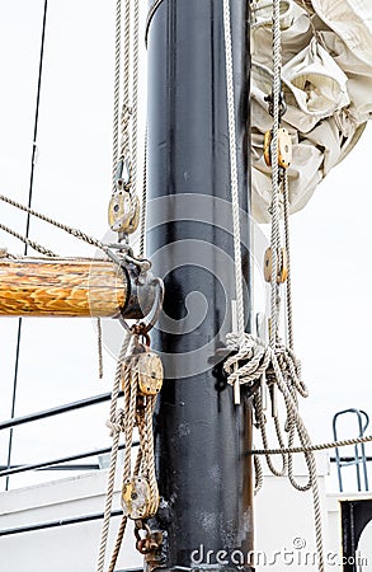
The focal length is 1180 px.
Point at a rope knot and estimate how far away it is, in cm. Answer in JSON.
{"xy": [246, 359], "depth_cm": 438.8}
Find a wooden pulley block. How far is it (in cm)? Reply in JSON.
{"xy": [136, 497], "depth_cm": 420.2}
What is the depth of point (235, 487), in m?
4.34
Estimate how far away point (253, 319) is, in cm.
458.6
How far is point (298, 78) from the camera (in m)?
5.84
